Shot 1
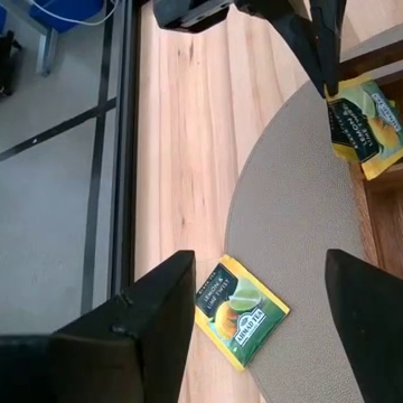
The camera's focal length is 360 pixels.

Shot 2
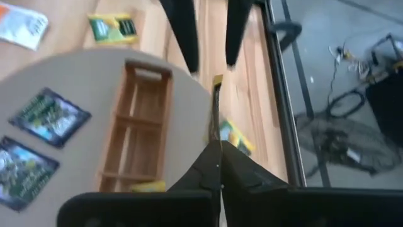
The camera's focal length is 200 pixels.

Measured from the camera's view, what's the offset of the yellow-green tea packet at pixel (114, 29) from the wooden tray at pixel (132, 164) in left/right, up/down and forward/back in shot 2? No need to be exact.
6 cm left / 23 cm up / 8 cm forward

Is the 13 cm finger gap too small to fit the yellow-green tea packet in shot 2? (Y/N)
N

